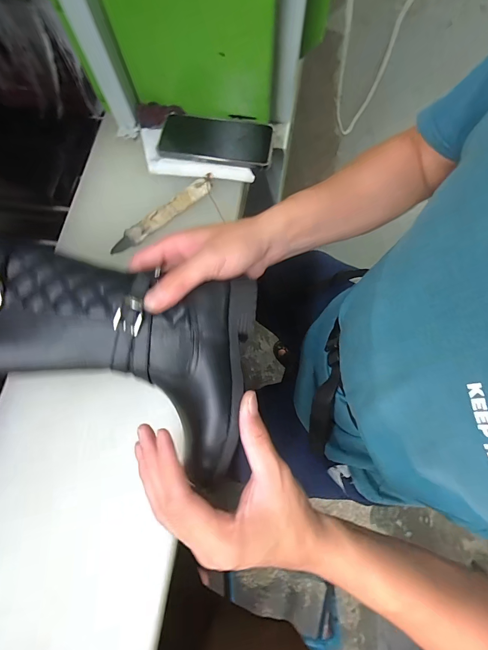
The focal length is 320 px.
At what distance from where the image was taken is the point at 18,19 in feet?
1.282

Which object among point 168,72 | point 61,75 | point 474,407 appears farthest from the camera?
point 61,75

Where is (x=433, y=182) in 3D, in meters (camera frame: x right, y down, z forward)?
(0.217, -0.165, 0.365)

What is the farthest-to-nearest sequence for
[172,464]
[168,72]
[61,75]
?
[61,75] → [168,72] → [172,464]

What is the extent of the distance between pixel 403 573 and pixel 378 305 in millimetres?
223

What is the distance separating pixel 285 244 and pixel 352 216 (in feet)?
0.293

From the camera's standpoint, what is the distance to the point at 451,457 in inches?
9.35

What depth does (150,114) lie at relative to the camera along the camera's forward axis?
463 mm

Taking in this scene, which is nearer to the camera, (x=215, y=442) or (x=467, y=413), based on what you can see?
(x=467, y=413)

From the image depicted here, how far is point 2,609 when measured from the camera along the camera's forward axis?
342 mm

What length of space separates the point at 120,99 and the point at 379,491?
2.129ft

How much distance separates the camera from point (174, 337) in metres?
0.287

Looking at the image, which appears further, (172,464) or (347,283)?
(347,283)

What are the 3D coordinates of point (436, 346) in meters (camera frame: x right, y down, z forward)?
(0.141, 0.015, 0.241)

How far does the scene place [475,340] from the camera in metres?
0.211

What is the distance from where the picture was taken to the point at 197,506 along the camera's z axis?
233mm

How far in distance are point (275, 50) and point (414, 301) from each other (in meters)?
0.382

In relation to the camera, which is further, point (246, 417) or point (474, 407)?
point (246, 417)

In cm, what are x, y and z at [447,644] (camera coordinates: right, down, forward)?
(15.3, 24.1, 25.8)

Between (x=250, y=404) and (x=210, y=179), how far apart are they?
1.103 feet

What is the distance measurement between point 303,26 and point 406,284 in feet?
1.207

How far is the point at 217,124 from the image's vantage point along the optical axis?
473 millimetres

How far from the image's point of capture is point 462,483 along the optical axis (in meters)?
0.238
